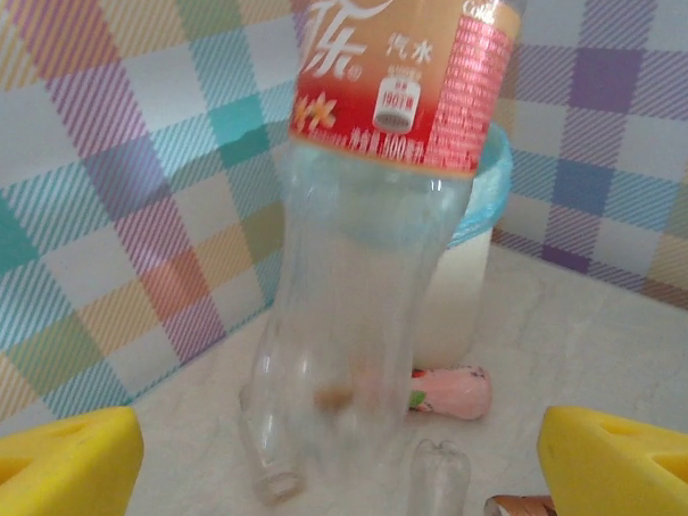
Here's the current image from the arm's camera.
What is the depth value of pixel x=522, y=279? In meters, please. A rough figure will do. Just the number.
0.77
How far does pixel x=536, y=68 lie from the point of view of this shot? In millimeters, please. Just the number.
718
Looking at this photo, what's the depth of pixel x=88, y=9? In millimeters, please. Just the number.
469
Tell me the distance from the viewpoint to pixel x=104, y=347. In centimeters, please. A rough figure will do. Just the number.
61
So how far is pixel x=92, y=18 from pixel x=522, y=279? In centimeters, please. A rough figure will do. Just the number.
71
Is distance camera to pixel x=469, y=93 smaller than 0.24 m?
yep
